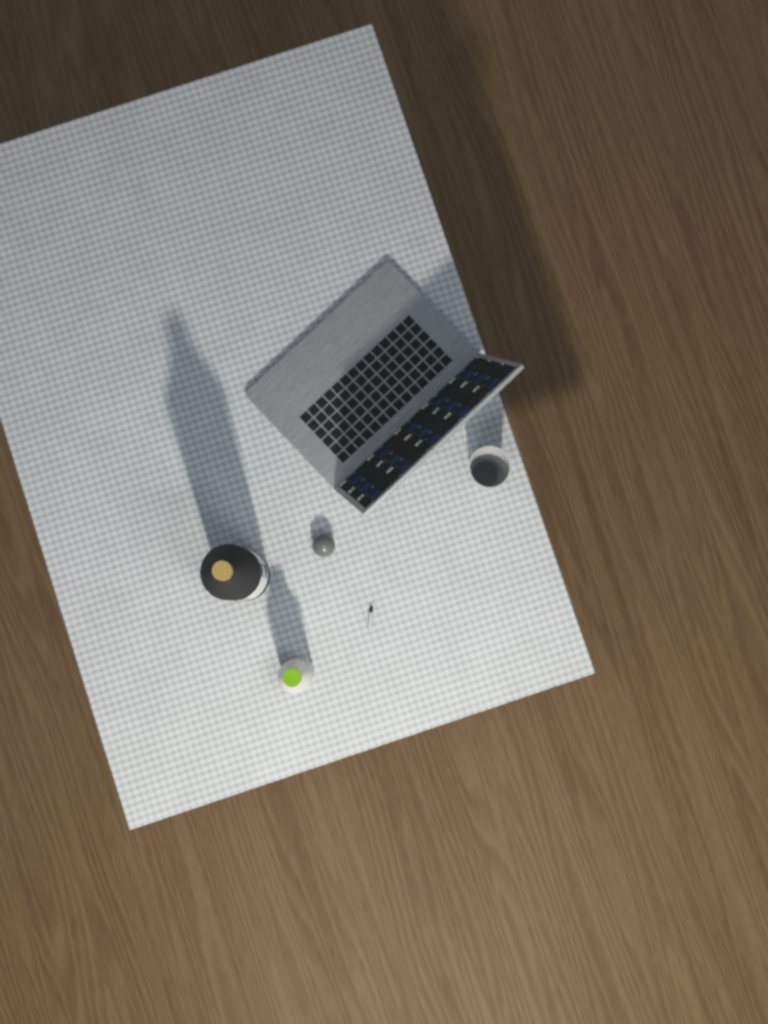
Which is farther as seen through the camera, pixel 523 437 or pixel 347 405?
pixel 523 437

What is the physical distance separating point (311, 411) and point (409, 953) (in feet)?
4.313

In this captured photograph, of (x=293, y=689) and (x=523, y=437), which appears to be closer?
(x=293, y=689)

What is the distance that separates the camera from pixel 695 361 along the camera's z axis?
9.571 ft

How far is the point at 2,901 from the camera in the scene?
282.8 cm

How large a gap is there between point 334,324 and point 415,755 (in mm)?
1085

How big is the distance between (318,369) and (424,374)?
0.609 feet

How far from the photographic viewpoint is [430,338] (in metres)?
2.228

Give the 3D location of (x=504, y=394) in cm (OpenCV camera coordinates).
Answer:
(27.6, -26.9, 291.2)

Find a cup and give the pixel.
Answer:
[489, 467]

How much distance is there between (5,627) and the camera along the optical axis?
2.873 m

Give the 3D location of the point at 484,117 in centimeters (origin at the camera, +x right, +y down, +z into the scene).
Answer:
(23.4, -91.9, 296.1)

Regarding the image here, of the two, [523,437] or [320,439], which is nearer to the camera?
[320,439]

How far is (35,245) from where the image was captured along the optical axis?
2253 mm

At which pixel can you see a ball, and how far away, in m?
[323, 545], 2.173 m

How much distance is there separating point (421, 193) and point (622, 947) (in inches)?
66.76

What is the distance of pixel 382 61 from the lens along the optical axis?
2.277 metres

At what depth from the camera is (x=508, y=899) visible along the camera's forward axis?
9.276 ft

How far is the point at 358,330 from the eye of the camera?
2229 mm
